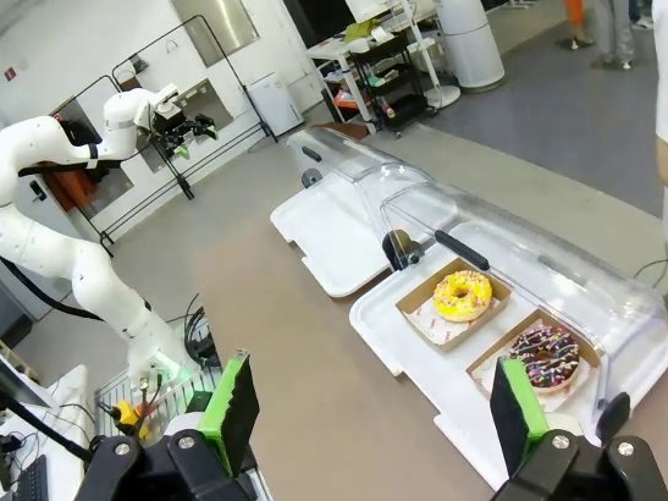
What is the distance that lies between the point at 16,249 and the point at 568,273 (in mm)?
1003

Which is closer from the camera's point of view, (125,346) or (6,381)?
(6,381)

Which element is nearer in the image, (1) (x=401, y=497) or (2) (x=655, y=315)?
(2) (x=655, y=315)

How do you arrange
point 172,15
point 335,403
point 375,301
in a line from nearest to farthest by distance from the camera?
point 335,403 < point 375,301 < point 172,15

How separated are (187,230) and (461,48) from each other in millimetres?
2637

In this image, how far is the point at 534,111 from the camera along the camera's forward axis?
2735 mm

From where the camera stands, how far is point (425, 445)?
0.539 metres

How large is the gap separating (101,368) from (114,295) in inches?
83.29

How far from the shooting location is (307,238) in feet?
3.347

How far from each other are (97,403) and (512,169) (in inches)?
90.27

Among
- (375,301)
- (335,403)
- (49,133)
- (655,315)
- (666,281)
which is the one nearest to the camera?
(655,315)

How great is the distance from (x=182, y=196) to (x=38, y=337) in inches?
79.75

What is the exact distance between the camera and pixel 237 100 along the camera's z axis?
425.1 centimetres

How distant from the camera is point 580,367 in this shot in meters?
0.490

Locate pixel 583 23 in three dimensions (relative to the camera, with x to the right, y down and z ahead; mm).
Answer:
(2279, -2095, 3248)

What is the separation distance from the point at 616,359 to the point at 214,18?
4.416m

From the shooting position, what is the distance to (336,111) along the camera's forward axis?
377.5 centimetres

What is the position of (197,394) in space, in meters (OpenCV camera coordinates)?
(-0.332, 0.345, 0.998)

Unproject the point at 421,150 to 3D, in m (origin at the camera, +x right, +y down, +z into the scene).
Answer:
(0.597, -0.679, 2.927)

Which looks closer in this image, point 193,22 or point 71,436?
point 71,436

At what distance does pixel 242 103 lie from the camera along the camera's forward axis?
4284 mm

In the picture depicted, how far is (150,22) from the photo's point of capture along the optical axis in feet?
11.723

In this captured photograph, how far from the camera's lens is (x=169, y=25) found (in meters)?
3.658
